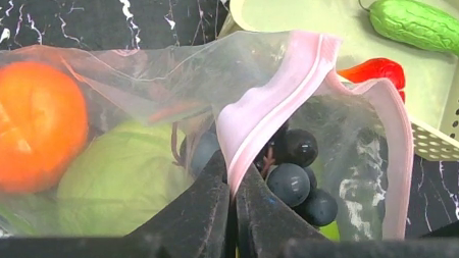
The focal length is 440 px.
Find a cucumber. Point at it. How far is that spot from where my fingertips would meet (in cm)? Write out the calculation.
Where the fingertips would meet: at (231, 163), depth ≈ 14.9 cm
Cucumber: at (407, 21), depth ≈ 44.5 cm
Ahead = object depth - fingertip depth = 44.5 - 14.9 = 29.6 cm
Right of the fingertips ≈ 17.3 cm
Down from the fingertips ≈ -10.7 cm
Straight-line distance = √(ahead² + right² + down²) = √(29.6² + 17.3² + (-10.7)²) = 35.9 cm
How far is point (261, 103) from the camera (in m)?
0.131
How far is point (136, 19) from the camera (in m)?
0.395
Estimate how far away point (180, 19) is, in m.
0.409
